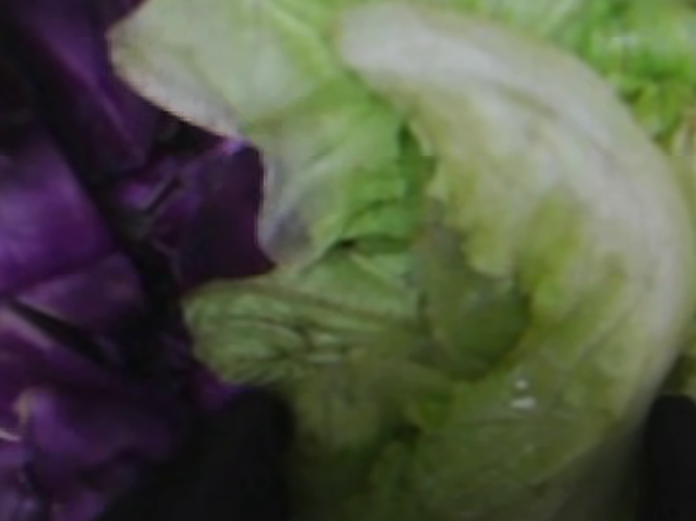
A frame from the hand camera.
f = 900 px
how far is the purple cabbage near (45, 212) in front of gripper along the direction its pointing ~0.9 centimetres
does the gripper's pointing line pass within 4 centimetres of the purple cabbage near (45, 212)
(Y/N) N
